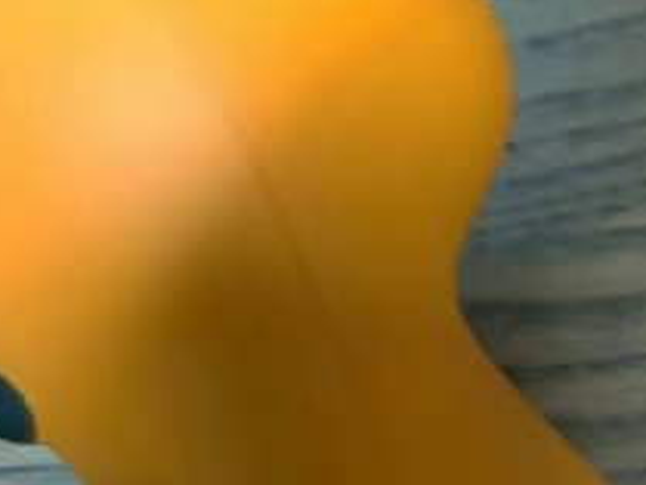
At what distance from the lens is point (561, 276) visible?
15.0 centimetres

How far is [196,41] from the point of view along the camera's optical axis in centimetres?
9.1

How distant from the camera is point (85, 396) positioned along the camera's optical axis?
3.64 inches

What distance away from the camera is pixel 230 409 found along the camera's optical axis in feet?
0.29

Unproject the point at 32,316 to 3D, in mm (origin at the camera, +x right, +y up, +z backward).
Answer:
(-26, -7, -93)

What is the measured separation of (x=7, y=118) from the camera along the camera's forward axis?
9.3 cm

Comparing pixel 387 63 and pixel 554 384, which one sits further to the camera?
pixel 554 384

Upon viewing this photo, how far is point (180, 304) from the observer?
90 millimetres

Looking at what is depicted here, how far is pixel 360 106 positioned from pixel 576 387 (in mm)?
76

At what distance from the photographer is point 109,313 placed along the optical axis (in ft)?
0.30

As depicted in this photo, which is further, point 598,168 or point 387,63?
point 598,168

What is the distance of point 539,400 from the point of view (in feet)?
0.49

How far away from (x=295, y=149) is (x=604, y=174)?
0.07 metres

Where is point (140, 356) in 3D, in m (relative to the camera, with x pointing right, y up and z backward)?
(-0.016, -0.010, -0.091)

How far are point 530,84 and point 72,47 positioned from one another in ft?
0.26

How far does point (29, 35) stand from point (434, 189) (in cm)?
3.9

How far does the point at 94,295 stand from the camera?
91 millimetres

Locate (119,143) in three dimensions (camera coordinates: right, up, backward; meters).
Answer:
(-0.018, 0.008, -0.091)

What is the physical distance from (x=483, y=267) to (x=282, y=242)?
0.219 feet
